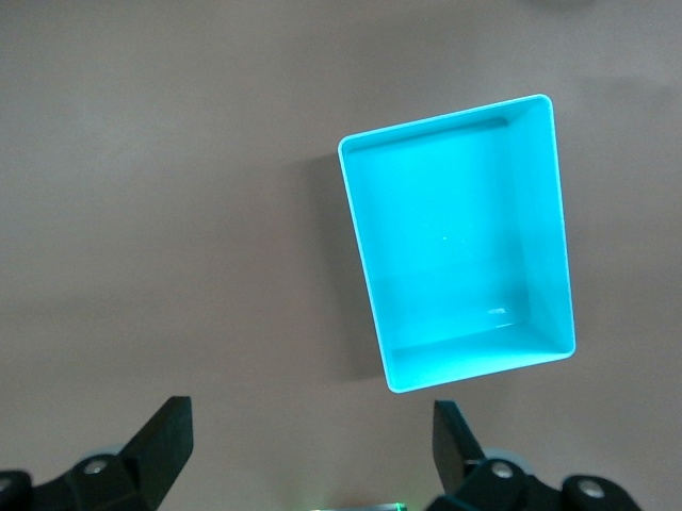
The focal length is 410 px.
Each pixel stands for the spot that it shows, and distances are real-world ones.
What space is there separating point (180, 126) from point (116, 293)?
25.3 cm

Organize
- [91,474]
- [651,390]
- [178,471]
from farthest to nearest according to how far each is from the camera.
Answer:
[651,390], [178,471], [91,474]

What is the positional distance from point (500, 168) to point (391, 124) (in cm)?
16.2

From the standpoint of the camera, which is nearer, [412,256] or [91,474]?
[91,474]

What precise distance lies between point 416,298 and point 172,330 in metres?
0.358

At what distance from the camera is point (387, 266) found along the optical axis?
0.588 metres

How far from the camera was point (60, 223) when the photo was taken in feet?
1.846

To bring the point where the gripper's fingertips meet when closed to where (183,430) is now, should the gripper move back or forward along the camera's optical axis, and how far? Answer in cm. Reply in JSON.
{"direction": "back", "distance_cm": 1.9}

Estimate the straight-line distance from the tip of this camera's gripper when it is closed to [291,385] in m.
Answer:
0.482

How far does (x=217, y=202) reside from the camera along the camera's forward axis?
1.847ft

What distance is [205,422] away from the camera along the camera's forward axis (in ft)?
2.066

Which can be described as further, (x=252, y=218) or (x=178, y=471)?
(x=252, y=218)

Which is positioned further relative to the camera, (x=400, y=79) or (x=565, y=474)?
(x=565, y=474)

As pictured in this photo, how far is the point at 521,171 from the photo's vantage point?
54.4 centimetres

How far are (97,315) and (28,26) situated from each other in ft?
1.259

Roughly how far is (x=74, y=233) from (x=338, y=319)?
1.272ft

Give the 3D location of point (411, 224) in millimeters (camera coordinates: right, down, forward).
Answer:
(96, -46, 577)

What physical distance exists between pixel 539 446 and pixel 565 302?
29.1 centimetres

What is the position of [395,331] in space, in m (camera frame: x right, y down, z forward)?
(0.078, 0.110, 0.609)

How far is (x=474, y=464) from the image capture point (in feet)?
0.365

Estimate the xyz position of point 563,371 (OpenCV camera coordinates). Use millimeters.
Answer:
(337, 175, 627)

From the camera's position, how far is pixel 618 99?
1.797 ft

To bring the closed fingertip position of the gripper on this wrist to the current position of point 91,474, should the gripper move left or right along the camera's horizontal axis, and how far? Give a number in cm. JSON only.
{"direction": "left", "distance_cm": 5.2}

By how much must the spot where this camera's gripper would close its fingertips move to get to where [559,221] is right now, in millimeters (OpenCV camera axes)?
(261, -100, 310)

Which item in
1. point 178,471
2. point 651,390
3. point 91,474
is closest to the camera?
point 91,474

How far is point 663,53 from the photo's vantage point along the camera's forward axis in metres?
0.537

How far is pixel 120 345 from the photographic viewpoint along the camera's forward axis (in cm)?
60.1
